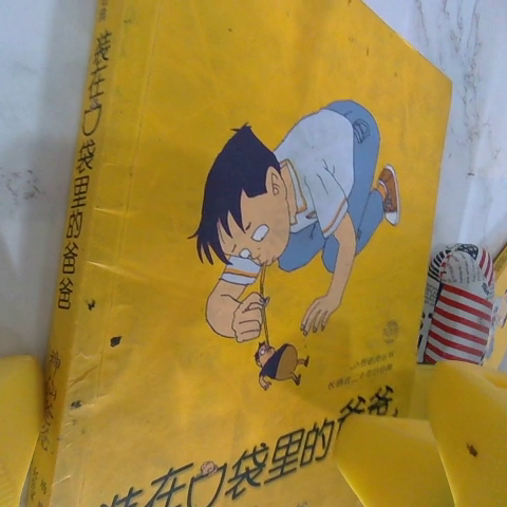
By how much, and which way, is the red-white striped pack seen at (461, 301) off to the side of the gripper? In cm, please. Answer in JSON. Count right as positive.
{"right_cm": 13.4}
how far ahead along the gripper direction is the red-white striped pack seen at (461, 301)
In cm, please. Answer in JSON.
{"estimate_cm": 13.3}
